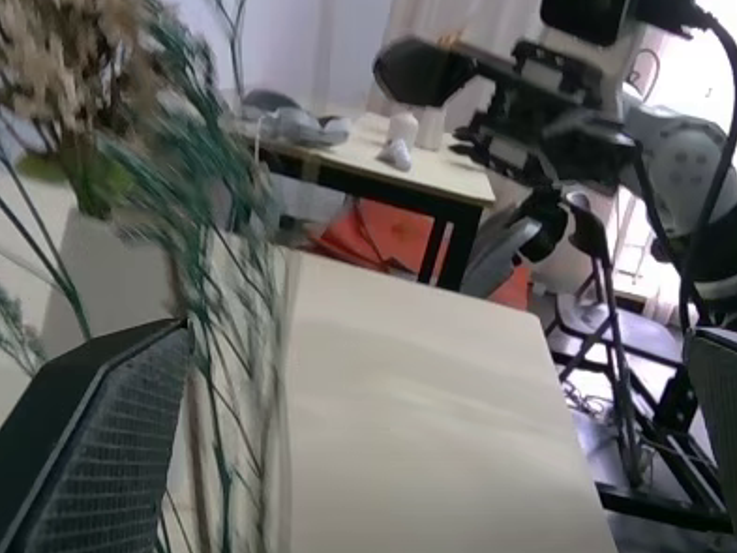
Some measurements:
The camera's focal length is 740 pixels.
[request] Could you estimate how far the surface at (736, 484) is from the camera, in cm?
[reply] About 8.9 cm.
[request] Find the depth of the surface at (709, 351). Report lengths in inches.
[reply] About 3.9 in.
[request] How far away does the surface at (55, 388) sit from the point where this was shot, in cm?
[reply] About 7.5 cm.
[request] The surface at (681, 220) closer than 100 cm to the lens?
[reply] Yes.
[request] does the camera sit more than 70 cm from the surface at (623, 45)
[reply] No.
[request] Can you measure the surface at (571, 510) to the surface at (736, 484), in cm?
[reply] About 42.4 cm.
